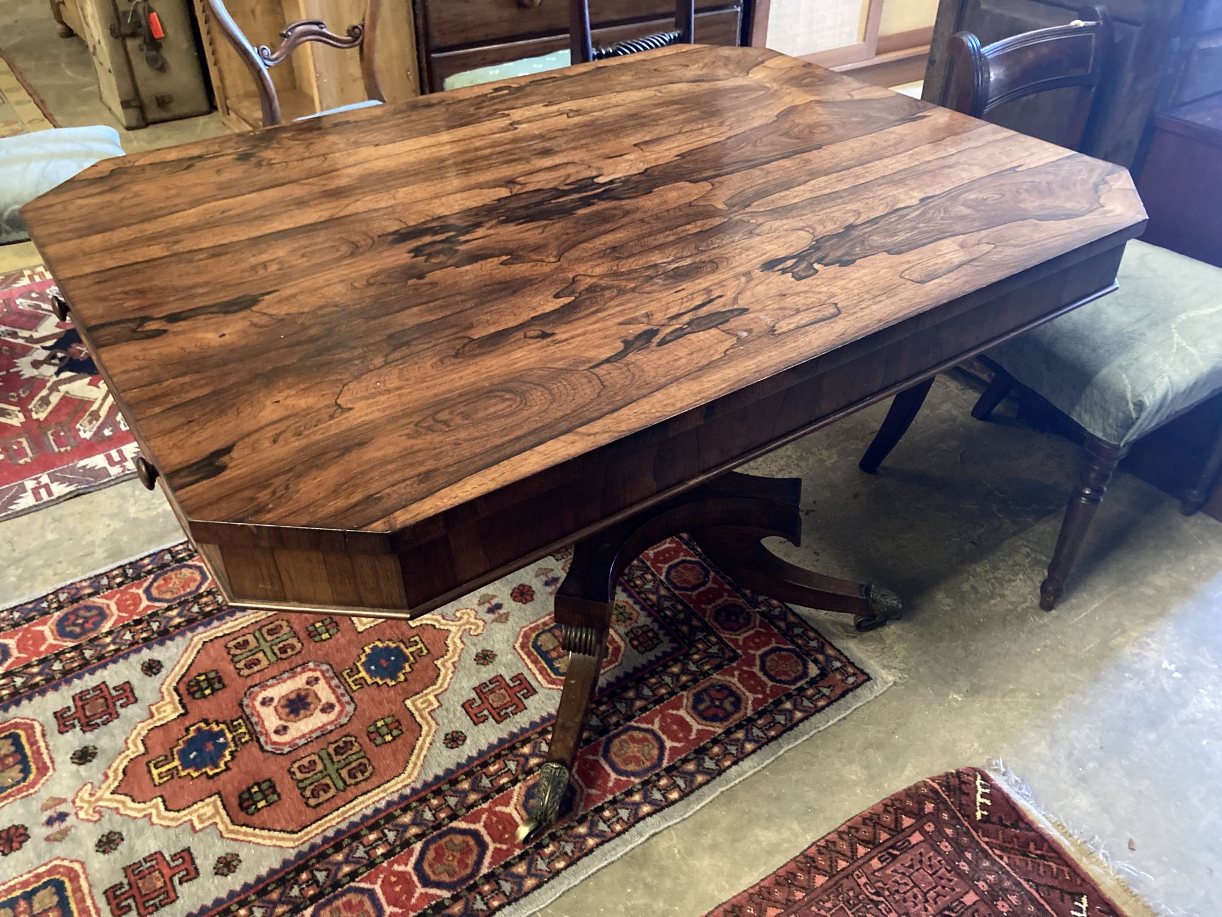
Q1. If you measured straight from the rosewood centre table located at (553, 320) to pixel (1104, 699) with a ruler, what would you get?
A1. 0.97 m

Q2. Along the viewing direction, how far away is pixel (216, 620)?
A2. 1.97 m

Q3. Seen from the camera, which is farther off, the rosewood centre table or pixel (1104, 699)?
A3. pixel (1104, 699)

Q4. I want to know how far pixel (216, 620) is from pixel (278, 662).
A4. 0.13 m

